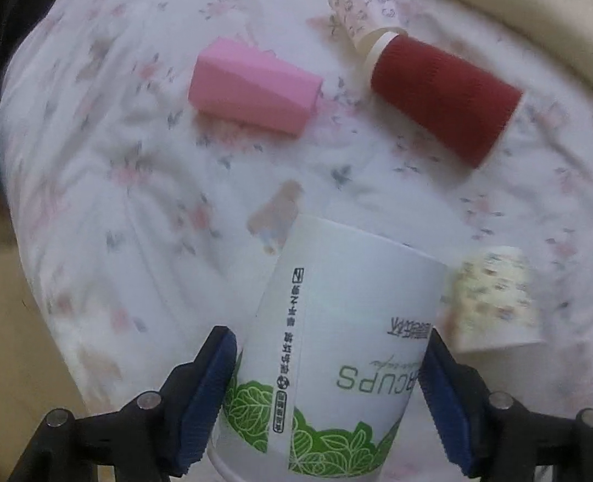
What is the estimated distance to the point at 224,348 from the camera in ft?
0.331

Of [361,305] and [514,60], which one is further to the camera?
[514,60]

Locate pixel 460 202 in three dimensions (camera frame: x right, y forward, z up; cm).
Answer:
(13.9, 26.2, 3.3)

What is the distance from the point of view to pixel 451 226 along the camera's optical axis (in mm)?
257

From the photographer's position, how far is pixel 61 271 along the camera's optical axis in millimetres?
233

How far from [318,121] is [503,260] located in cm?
18.6

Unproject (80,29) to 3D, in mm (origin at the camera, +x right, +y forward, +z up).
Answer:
(-271, 291, 258)

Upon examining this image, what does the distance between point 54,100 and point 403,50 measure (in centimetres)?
34.3

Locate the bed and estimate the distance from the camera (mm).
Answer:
(101, 203), 255 mm

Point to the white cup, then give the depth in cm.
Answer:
[332,362], 7.9 cm

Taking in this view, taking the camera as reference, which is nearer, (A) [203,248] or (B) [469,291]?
(B) [469,291]

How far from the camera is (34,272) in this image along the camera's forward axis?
0.770 feet

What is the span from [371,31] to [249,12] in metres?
0.137

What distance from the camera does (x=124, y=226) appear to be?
25.3cm

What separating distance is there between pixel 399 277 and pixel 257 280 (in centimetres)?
17.5

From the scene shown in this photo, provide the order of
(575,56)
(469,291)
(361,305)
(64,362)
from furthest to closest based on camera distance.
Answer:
(575,56)
(64,362)
(469,291)
(361,305)

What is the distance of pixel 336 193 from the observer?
10.37 inches

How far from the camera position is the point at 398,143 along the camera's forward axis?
27.3 cm

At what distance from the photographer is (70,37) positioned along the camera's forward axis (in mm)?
288
